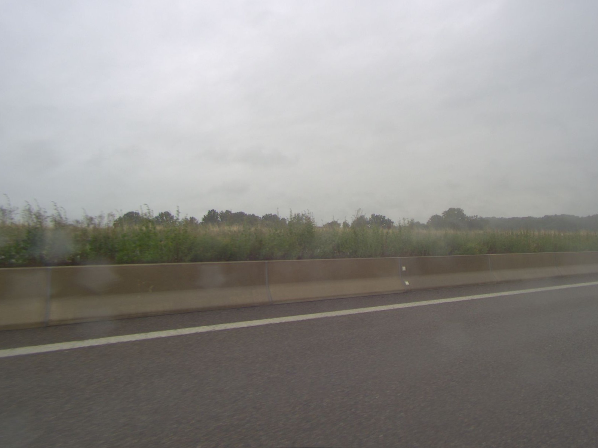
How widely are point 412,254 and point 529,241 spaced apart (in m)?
6.11

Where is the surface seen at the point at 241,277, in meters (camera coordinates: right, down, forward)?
(-1.09, 0.97, 6.99)

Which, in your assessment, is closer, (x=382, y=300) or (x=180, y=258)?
(x=180, y=258)

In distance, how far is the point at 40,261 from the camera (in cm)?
624

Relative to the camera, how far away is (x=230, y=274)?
6.96 m

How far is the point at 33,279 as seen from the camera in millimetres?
5495

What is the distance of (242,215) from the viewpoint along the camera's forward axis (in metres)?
7.77

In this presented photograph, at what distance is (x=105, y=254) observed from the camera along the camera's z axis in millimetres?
6700

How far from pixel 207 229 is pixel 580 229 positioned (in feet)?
58.7

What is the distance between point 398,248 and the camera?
32.5ft

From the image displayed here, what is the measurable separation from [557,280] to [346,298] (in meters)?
6.93

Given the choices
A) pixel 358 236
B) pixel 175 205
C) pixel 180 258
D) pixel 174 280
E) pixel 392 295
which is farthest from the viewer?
pixel 358 236

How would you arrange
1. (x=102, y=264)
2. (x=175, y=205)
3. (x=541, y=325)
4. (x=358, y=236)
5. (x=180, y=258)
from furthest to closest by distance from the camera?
(x=358, y=236)
(x=175, y=205)
(x=180, y=258)
(x=102, y=264)
(x=541, y=325)

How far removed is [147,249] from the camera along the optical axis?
6.91 metres

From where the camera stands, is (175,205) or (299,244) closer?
(175,205)

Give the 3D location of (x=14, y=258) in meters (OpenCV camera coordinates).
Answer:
(-4.76, 0.56, 6.33)

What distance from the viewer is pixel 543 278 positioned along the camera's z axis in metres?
10.9

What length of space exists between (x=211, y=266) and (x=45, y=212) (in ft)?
9.87

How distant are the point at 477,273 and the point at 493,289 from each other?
45.4 inches

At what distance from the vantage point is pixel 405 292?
8.38 metres

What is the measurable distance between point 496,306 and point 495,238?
581 centimetres

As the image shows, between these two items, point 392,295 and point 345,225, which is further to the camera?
point 345,225

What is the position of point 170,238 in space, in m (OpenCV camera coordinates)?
(-2.52, 0.26, 7.31)
